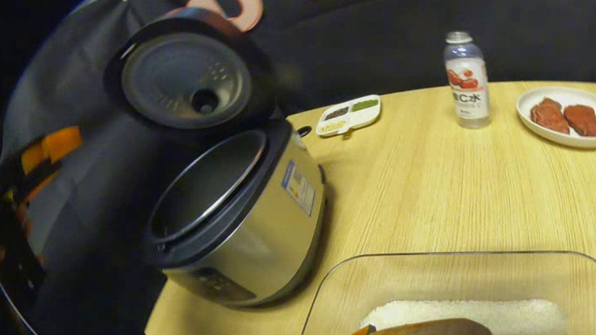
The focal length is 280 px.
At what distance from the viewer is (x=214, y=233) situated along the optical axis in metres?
0.235

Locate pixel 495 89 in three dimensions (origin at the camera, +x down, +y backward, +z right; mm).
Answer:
(-235, -499, 436)

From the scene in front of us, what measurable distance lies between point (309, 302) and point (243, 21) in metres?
0.870

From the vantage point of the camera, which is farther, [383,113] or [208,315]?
[383,113]

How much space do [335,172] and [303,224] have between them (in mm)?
248

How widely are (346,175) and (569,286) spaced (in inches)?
16.09

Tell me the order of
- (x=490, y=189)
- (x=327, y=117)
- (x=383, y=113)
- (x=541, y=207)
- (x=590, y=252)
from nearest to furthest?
1. (x=590, y=252)
2. (x=541, y=207)
3. (x=490, y=189)
4. (x=383, y=113)
5. (x=327, y=117)

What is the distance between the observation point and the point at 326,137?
67.6 cm

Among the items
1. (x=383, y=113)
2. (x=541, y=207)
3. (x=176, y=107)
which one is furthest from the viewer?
(x=383, y=113)

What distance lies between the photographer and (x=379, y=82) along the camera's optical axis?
2.392ft

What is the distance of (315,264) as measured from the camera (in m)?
0.354

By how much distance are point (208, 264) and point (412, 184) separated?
311 millimetres

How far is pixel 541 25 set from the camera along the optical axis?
35.6cm

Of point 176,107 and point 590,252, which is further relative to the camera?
point 176,107

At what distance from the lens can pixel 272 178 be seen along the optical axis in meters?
0.275

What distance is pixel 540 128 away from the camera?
11.63 inches

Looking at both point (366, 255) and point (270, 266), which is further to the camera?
point (366, 255)

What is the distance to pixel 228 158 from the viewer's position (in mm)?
409

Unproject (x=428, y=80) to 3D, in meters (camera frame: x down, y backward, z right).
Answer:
(-0.283, -0.648, 0.329)

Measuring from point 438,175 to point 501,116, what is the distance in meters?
0.216

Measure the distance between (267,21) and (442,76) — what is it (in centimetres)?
54.5

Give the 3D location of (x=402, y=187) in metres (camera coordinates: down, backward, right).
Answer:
(0.033, -0.392, 0.158)

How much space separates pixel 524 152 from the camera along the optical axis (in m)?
0.308
